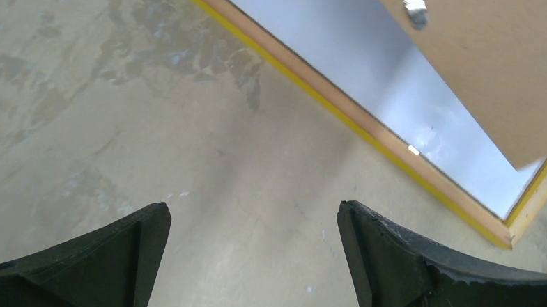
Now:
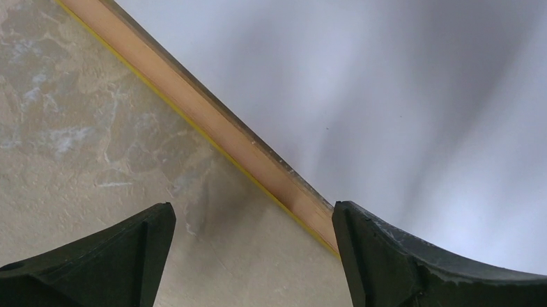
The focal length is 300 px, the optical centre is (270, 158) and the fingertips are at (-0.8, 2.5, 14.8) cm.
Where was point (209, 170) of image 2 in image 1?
[258, 71]
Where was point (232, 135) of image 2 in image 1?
[273, 45]
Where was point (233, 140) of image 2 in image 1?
[274, 49]
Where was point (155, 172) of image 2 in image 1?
[227, 73]
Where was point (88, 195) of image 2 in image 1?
[189, 87]
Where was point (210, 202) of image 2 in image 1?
[261, 90]
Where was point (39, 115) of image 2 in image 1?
[162, 45]
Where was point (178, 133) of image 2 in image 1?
[239, 50]
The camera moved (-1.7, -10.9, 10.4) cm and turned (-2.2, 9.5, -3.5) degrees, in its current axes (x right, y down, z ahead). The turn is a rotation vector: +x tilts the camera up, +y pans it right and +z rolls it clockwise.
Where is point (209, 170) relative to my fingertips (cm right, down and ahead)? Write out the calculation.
In image 1: (258, 71)
Lens distortion: small
With the camera's turn undone = (258, 71) rotated by (2.2, -9.5, 3.5) degrees = (213, 54)
Shift in y = 54 - 170 = -116 px
Pixels from centre = 54 - 158 = -104 px
Depth = (focal length * move down - pixels from centre * move ahead) / shift = (300 * (-10.9) - (-104) * 10.4) / (-116) = (-3270 - (-1081.6)) / (-116) = -2188.4 / (-116) = 18.9 cm
Right of the camera = (x - centre x) * depth / focal length = (209 - 270) * 18.9 / 300 = -3.8 cm
Down from the camera = (y - centre y) * depth / focal length = (170 - 158) * 18.9 / 300 = 0.8 cm
From the fingertips = (right, down, depth) - fingertips = (-3.8, 0.8, 18.9) - (-0.8, 2.5, 14.8) = (-3.0, -1.7, 4.1) cm
Is that point where the fingertips would close? no
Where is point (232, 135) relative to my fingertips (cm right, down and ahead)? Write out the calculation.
In image 1: (273, 45)
Lens distortion: small
With the camera's turn undone = (273, 45) rotated by (2.2, -9.5, 3.5) degrees = (230, 29)
Shift in y = 29 - 135 = -106 px
Pixels from centre = 29 - 158 = -129 px
Depth = (focal length * move down - pixels from centre * move ahead) / shift = (300 * (-10.9) - (-129) * 10.4) / (-106) = (-3270 - (-1341.6)) / (-106) = -1928.4 / (-106) = 18.2 cm
Right of the camera = (x - centre x) * depth / focal length = (232 - 270) * 18.2 / 300 = -2.3 cm
Down from the camera = (y - centre y) * depth / focal length = (135 - 158) * 18.2 / 300 = -1.4 cm
From the fingertips = (right, down, depth) - fingertips = (-2.3, -1.4, 18.2) - (-0.8, 2.5, 14.8) = (-1.5, -3.9, 3.4) cm
Is that point where the fingertips would close? no
